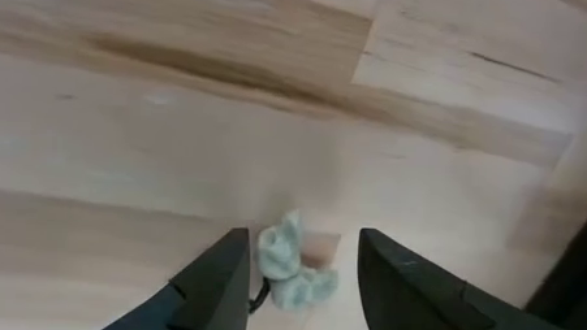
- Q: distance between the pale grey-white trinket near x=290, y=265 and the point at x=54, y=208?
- 6.2cm
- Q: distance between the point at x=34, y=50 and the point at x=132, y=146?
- 2.7cm
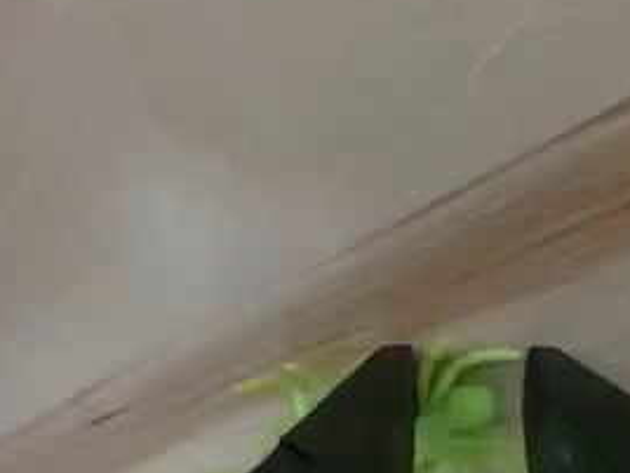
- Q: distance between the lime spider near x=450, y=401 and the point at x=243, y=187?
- 4.2cm
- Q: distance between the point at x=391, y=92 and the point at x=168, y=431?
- 6.6cm
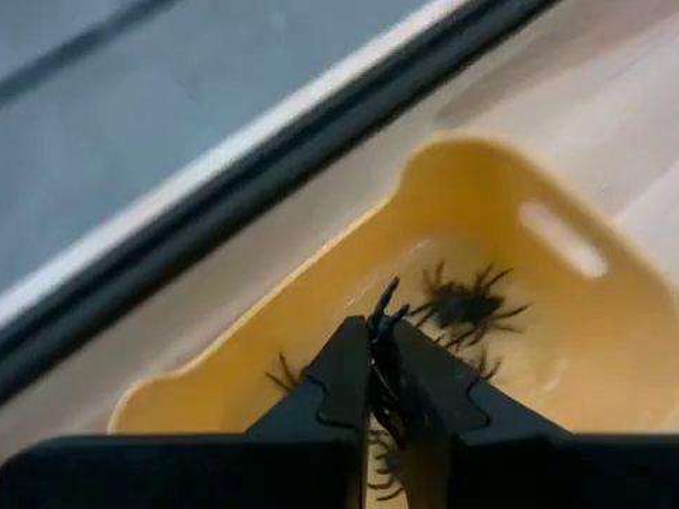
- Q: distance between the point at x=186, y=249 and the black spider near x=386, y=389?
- 12.2cm
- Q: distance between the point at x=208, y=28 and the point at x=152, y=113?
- 23.1cm
